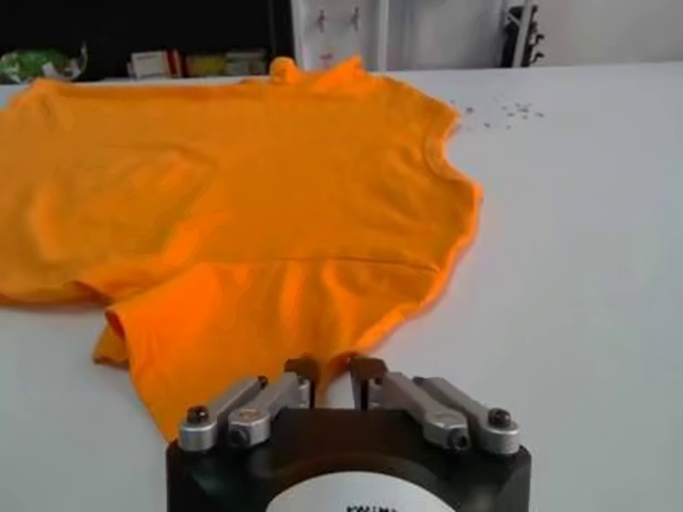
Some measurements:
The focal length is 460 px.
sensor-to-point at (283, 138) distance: 46.4 centimeters
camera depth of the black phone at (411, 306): Not in frame
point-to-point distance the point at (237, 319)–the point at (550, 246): 21.1 centimeters
